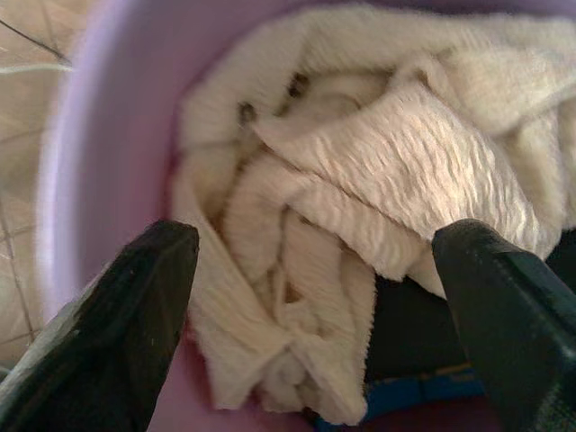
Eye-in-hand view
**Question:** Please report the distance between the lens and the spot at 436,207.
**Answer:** 131 millimeters from the camera.

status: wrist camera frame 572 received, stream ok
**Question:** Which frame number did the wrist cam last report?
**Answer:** The last reported frame was 572.

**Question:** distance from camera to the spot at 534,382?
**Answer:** I'd estimate 63 millimeters.

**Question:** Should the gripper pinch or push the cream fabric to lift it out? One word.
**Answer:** Pinch

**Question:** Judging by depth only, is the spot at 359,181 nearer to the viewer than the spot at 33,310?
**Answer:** yes

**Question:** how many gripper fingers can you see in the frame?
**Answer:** Two fingers

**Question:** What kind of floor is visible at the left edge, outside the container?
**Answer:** It's a beige tiled floor.

